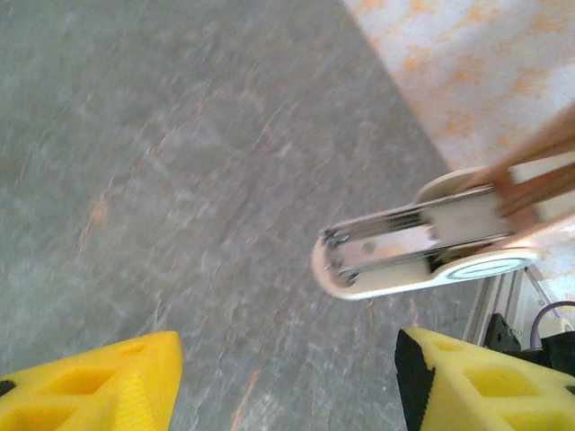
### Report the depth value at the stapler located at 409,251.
10.9cm.

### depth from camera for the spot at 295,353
30.3cm.

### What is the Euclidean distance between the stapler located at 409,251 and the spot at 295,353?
22.4cm.

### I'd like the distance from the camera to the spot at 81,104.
26.6cm.

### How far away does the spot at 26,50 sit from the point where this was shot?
25.4cm.

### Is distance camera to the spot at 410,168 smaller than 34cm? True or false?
False.

